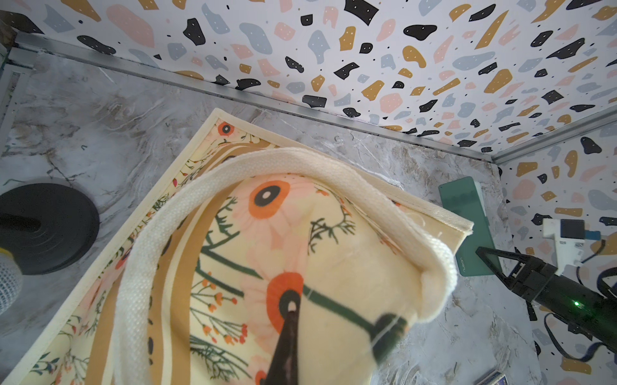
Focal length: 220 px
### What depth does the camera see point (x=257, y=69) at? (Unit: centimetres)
40.7

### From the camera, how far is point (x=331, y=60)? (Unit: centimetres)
38.8

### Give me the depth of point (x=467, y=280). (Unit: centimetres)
53.9

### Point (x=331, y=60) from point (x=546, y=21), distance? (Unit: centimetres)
32.2

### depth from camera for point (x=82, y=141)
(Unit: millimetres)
326

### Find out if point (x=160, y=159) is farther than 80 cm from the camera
no

